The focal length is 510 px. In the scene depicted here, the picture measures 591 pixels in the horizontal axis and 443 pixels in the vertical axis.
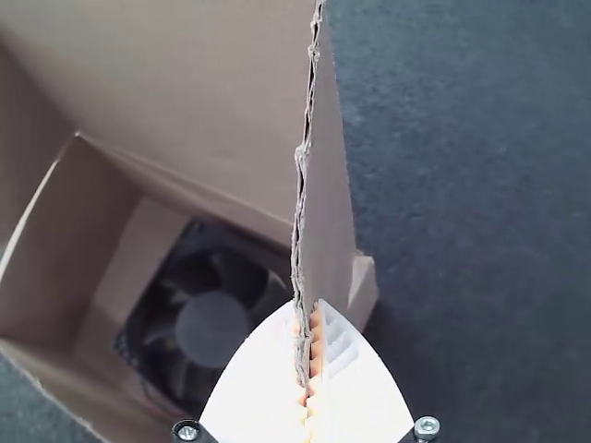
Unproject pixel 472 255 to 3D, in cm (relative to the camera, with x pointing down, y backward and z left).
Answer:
(1.3, -27.6, -9.6)

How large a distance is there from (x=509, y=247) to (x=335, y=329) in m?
0.179

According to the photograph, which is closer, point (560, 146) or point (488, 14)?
point (560, 146)

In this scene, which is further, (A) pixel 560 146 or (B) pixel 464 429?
(A) pixel 560 146

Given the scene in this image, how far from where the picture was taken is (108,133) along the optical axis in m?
0.227

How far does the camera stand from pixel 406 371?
0.263 metres

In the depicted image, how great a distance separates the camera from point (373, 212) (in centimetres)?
29.5

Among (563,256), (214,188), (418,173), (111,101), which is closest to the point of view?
(111,101)

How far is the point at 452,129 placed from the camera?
0.302 meters

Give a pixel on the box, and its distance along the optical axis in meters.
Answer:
[55,240], 0.255 meters

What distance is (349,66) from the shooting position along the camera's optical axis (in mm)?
331

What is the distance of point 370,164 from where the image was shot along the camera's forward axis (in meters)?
0.305

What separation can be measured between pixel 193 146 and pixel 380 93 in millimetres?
166

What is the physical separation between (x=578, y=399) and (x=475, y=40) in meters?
0.252

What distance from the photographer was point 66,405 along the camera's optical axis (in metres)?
0.197

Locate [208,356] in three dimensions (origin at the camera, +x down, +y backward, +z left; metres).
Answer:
(0.063, -0.249, 0.048)

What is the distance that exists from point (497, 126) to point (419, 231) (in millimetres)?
89

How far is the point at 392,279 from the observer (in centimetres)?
28.0
